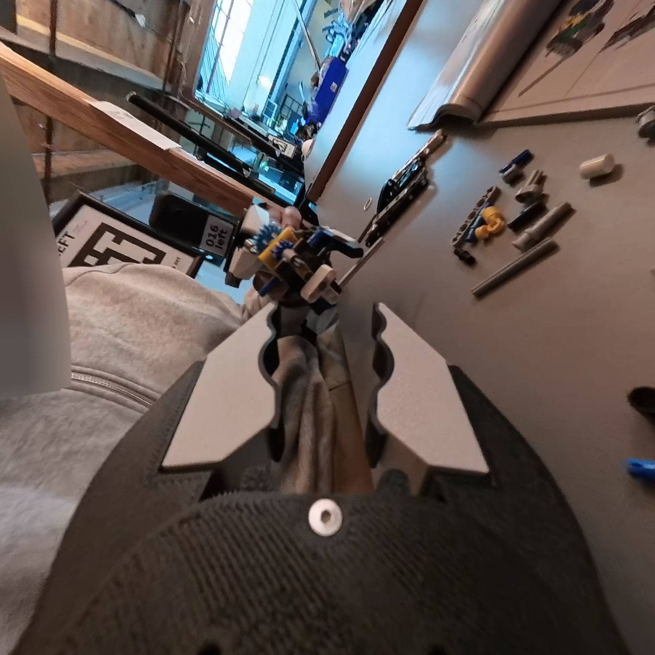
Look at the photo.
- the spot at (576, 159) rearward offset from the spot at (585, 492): 5cm.
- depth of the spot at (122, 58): 359cm.
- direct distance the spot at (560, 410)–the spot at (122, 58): 569cm.
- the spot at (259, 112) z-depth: 498cm.
